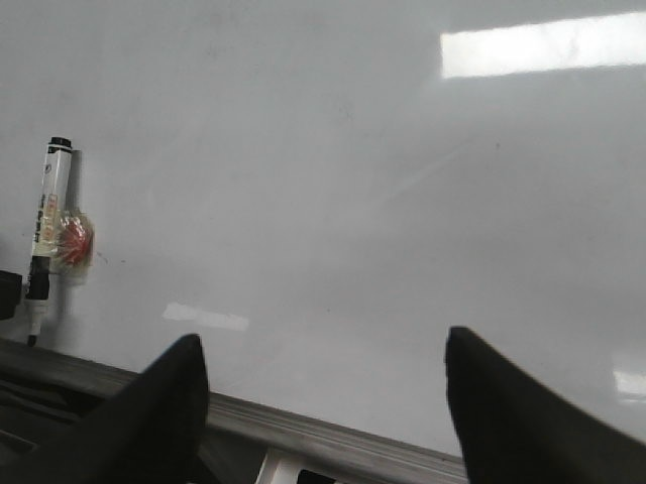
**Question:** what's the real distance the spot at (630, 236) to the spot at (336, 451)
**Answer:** 18 centimetres

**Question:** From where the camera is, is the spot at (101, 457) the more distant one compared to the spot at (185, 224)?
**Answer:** no

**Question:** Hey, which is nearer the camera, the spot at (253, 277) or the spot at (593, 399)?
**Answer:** the spot at (593, 399)

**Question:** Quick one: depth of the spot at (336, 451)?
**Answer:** 27 centimetres

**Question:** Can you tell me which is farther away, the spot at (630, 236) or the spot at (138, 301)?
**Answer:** the spot at (138, 301)

